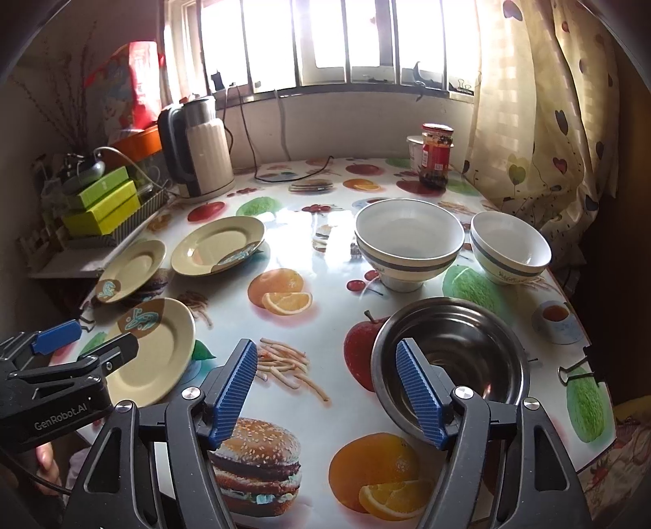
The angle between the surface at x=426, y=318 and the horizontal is 48°.
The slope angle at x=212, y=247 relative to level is 2°.
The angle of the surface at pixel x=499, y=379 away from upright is 33°.
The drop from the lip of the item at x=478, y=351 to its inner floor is 3.6 centimetres.
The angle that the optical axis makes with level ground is 39°.
